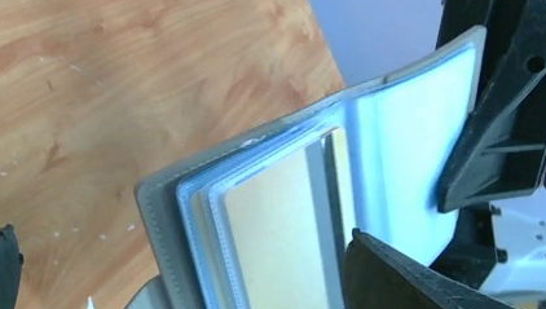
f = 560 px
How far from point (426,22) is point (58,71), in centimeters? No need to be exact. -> It's about 55 cm.
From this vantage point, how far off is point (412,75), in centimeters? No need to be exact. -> Its depth is about 22 cm.
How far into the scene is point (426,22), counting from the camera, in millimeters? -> Estimated at 766 mm.
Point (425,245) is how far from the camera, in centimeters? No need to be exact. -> It's about 25 cm away.
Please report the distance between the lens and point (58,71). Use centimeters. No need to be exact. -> 34 cm.
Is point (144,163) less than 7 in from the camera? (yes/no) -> no
